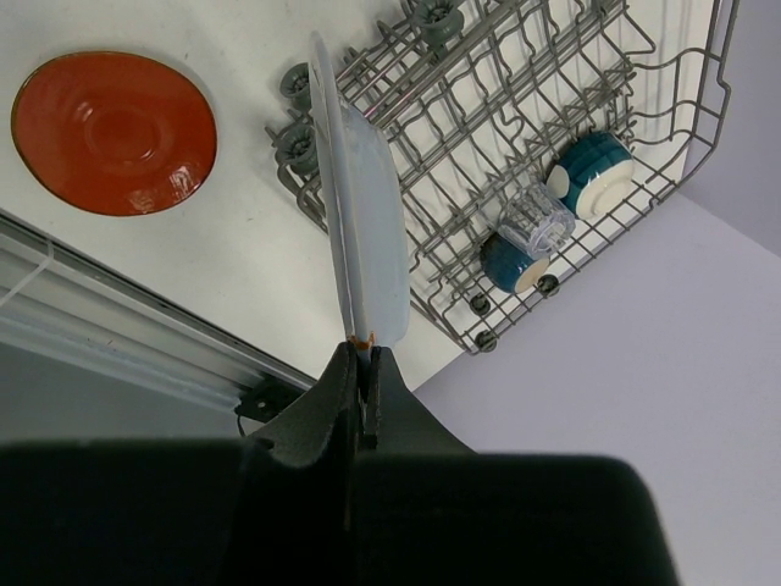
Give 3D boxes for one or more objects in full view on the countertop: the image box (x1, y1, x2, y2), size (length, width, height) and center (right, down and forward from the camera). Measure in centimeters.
- red plate: [11, 52, 217, 216]; [11.6, 11.0, 1.7]; [-18.2, -10.7, 32.3] cm

